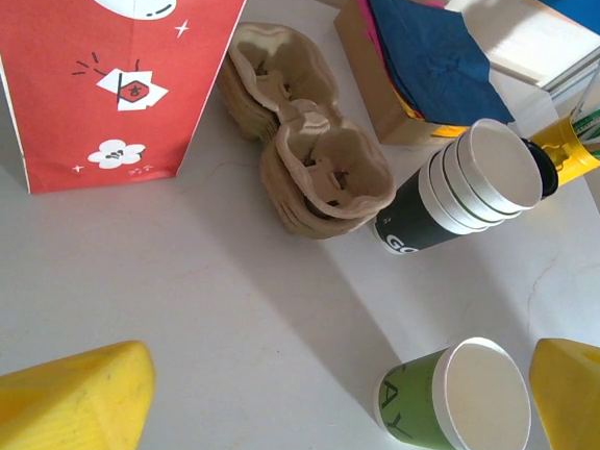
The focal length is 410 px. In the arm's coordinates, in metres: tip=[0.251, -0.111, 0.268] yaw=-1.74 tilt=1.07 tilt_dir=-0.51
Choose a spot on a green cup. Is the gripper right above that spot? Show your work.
Green cup: pixel (459, 399)
Spot straight below the gripper: (155, 417)
Error right in the picture ≈ 0.199 m
Error up in the picture ≈ 0.012 m
Picture right, in the arm's axes = (cos(yaw), sin(yaw)) = (cos(-1.74), sin(-1.74)) = (-0.168, -0.986)
Picture up, in the arm's axes = (-sin(yaw), cos(yaw)) = (0.986, -0.168)
Move = error right × picture right + error up × picture up = 0.199 × (-0.168, -0.986) + 0.012 × (0.986, -0.168) = (-0.022, -0.198) m
Goal = tip + move = (0.251, -0.111) + (-0.022, -0.198) = (0.229, -0.309) m
Distance to move = √((-0.022)² + (-0.198)²) = 0.199 m
Lined up (within 0.02 m)? 0.199 ≥ 0.02, so no
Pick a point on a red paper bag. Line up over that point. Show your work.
Red paper bag: pixel (115, 43)
Spot straight below the gripper: (155, 417)
Error right in the picture ≈ -0.078 m
Error up in the picture ≈ 0.158 m
Picture right, in the arm's axes = (cos(yaw), sin(yaw)) = (cos(-1.74), sin(-1.74)) = (-0.168, -0.986)
Picture up, in the arm's axes = (-sin(yaw), cos(yaw)) = (0.986, -0.168)
Move = error right × picture right + error up × picture up = -0.078 × (-0.168, -0.986) + 0.158 × (0.986, -0.168) = (0.169, 0.050) m
Goal = tip + move = (0.251, -0.111) + (0.169, 0.050) = (0.420, -0.061) m
Distance to move = √(0.169² + 0.050²) = 0.176 m
Lined up before the move (within 0.02 m)? 0.176 ≥ 0.02, so no
